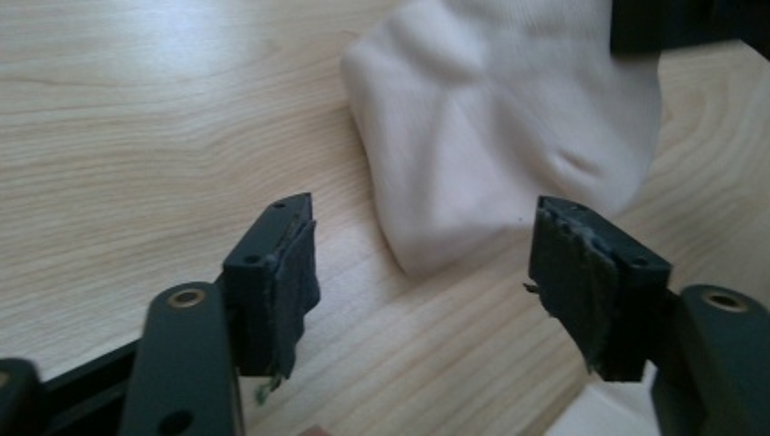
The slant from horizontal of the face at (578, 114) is 48 deg.
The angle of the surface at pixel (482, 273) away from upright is 90 deg.
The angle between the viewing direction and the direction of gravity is 35 deg.
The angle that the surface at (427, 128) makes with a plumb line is 39 deg.
